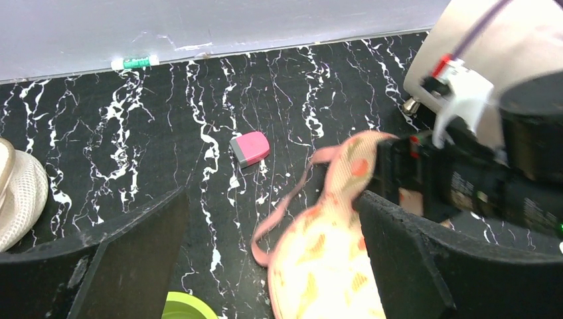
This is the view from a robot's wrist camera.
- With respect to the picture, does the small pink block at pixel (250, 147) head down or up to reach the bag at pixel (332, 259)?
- Down.
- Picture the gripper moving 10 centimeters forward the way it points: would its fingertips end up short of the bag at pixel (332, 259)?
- No.
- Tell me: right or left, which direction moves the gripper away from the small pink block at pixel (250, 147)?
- Right.
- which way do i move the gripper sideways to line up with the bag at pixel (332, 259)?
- Right.
